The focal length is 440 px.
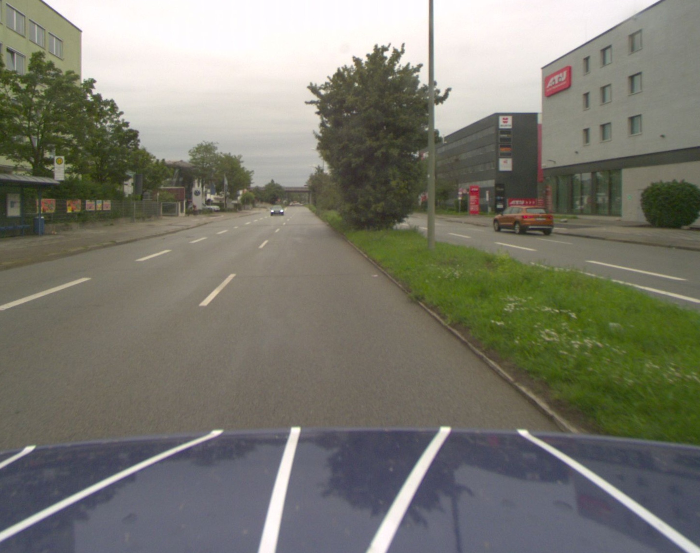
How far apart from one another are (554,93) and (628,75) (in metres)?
10.1

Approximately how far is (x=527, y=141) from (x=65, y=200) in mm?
50278

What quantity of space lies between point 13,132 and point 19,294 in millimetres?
14784

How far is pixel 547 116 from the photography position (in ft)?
151

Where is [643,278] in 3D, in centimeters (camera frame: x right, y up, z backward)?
(655, 6, -1110)

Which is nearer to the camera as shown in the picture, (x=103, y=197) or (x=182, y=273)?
(x=182, y=273)

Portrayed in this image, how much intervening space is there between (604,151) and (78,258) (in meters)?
39.7

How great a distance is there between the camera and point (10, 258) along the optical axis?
12592 mm

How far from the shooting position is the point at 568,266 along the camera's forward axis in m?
12.8

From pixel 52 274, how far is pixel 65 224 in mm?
13597

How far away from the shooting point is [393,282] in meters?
8.52

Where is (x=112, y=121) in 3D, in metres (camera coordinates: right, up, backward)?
(-16.55, 10.59, -27.69)

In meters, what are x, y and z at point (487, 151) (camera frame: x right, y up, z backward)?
(17.09, 16.00, -57.10)

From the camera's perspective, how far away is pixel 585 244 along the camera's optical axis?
65.9 ft

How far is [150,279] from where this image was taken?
32.3 ft

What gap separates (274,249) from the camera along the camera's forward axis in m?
15.8

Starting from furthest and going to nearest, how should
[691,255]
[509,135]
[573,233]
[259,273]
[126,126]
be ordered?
[509,135] > [126,126] > [573,233] > [691,255] > [259,273]

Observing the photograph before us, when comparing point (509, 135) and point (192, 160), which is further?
point (192, 160)

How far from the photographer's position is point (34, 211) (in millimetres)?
19341

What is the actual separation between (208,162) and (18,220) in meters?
48.1

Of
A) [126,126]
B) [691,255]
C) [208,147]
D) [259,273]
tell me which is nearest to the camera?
[259,273]

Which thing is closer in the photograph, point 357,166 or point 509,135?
point 357,166

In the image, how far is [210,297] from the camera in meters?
7.96
